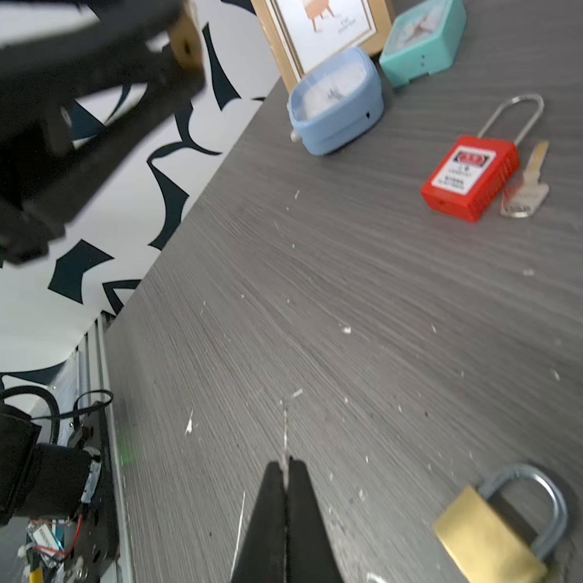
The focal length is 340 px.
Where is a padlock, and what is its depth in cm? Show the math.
Position in the image: (472, 174)
Opposite edges: (442, 212), (535, 93)
Size in pixels = √((535 − 442)² + (212 − 93)²) = 151 px
Actual size ≈ 10.0 cm
Depth = focal length × actual size / size in pixels = 340 × 10.0 / 151 = 22.5 cm
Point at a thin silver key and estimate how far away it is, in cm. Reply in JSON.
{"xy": [523, 197], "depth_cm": 20.3}
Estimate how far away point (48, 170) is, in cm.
11.3
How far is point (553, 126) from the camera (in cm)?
21.2
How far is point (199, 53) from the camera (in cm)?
11.9
